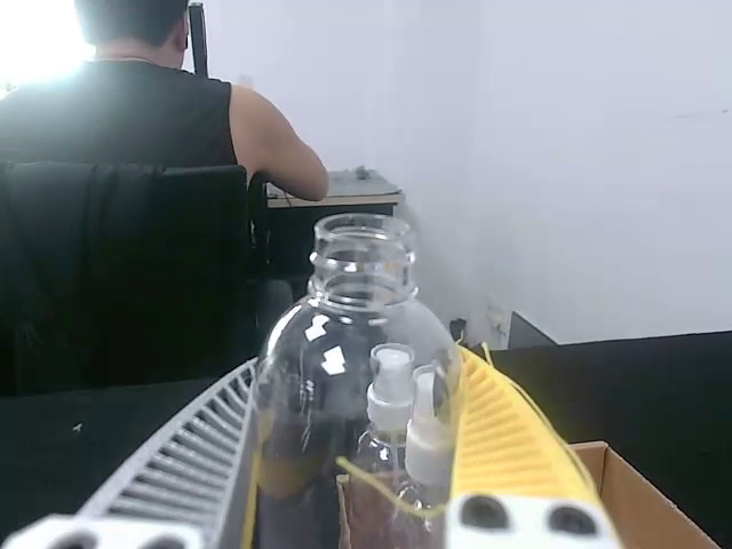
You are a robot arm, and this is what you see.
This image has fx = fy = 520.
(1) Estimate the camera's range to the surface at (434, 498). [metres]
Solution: The surface at (434, 498) sits about 0.101 m away.
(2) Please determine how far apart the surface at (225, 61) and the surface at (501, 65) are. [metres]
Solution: About 1.061 m apart.
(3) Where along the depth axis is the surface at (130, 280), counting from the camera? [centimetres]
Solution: Somewhere near 63.1 cm.
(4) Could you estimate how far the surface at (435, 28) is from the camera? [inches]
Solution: 69.7 in or so.
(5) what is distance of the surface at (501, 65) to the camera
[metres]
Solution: Close to 1.433 m.
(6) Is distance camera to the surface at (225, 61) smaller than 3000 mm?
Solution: yes
